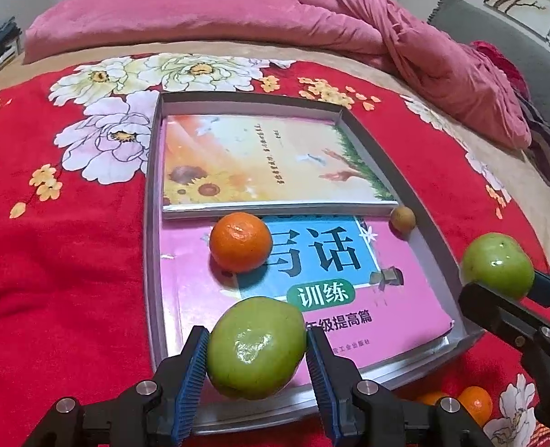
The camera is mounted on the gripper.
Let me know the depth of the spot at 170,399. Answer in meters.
0.067 meters or so.
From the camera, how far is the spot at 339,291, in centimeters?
19.0 centimeters.
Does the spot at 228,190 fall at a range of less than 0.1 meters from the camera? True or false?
False.
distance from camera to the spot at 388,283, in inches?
I'd estimate 8.1 inches.
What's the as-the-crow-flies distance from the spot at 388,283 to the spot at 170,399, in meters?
~0.185 meters
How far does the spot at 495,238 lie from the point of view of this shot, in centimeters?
11.4 centimeters, roughly.
